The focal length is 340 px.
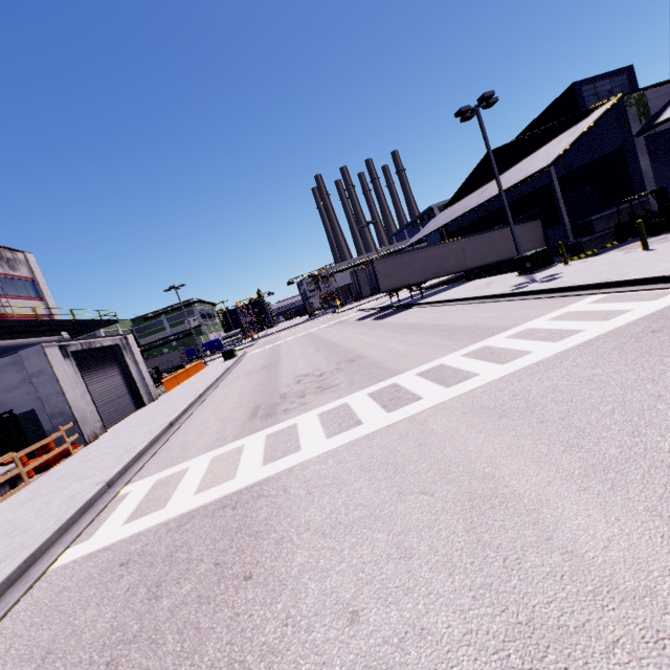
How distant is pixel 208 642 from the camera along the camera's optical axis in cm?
321

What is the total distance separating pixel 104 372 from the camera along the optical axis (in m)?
19.2

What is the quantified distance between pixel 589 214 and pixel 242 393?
27.5 meters

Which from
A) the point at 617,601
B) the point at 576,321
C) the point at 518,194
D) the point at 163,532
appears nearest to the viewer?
the point at 617,601

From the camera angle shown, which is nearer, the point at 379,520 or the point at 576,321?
the point at 379,520

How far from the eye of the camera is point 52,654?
3.76 metres

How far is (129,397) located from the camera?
20.9m

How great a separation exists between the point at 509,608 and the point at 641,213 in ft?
75.2

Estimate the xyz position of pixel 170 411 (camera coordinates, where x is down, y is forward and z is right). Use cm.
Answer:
(369, 1605, -790)

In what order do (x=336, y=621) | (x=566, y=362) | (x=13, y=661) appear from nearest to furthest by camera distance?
(x=336, y=621)
(x=13, y=661)
(x=566, y=362)

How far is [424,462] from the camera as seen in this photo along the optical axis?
16.0ft

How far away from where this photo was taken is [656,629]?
83.8 inches

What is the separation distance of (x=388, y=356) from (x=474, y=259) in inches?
773

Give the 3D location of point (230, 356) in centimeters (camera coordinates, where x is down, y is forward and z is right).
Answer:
(238, 3709, -1153)

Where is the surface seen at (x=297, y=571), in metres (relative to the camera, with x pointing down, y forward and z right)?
(2.60, 3.69, -0.41)

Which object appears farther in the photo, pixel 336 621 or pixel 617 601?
pixel 336 621

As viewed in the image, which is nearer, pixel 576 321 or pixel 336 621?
pixel 336 621

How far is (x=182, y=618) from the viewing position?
11.8 ft

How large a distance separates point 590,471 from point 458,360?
17.8 feet

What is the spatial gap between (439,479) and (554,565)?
5.44ft

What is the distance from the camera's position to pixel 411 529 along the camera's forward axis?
12.1 feet

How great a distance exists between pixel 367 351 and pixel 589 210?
2226cm

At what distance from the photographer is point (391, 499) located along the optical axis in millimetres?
4301
